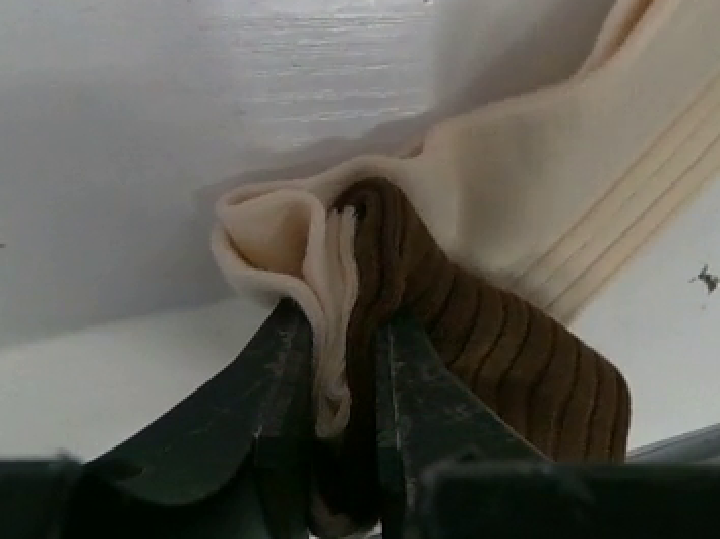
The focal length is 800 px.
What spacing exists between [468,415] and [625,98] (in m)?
0.093

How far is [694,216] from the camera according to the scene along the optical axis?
0.199m

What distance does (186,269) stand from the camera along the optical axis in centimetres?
15.0

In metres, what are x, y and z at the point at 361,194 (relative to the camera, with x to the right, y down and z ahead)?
(0.000, -0.014, 0.145)

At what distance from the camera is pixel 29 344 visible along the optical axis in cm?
14.8

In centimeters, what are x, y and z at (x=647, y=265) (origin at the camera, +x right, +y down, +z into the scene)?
(7.5, -0.1, 20.4)

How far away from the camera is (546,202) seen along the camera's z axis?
0.165 meters

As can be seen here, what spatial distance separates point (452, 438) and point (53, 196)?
3.24 inches

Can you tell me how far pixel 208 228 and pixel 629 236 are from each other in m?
0.099

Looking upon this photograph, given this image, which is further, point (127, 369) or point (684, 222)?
point (684, 222)

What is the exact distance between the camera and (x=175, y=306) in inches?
6.09

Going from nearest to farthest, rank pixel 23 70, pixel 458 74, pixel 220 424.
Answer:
1. pixel 220 424
2. pixel 23 70
3. pixel 458 74

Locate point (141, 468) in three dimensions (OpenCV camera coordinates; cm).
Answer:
(-2.0, 1.8, 7.5)

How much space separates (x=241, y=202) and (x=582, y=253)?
8.1 centimetres

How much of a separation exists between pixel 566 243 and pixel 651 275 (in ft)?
0.151

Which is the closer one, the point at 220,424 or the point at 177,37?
the point at 220,424

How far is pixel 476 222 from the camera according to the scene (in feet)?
0.530

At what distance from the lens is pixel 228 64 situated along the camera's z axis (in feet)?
0.421

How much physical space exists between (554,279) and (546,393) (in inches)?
1.19

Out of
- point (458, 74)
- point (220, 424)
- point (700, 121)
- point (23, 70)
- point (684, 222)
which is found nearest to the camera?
point (220, 424)

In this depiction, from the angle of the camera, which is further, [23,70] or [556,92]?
[556,92]

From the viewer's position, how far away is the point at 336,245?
5.67 inches

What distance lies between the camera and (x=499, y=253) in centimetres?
16.7
